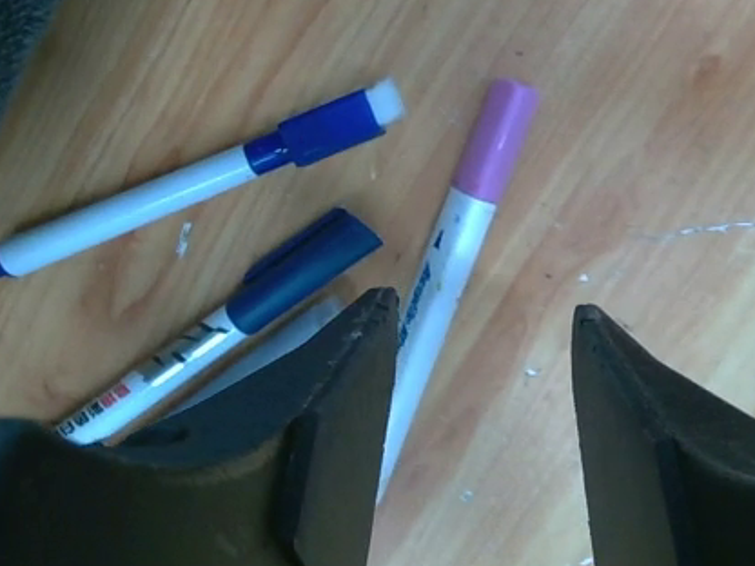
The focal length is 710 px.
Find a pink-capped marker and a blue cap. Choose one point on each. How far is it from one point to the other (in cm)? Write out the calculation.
Pink-capped marker: at (492, 153), depth ≈ 17.4 cm
Blue cap: at (311, 260), depth ≈ 17.6 cm
Gap across the image ≈ 5.2 cm
Depth gap = 17.6 - 17.4 = 0.2 cm
Straight-line distance = √(gap across the image² + depth gap²) = √(5.2² + 0.2²) = 5.2 cm
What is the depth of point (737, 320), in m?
0.195
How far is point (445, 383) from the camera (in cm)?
19.3
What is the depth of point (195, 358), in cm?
17.7
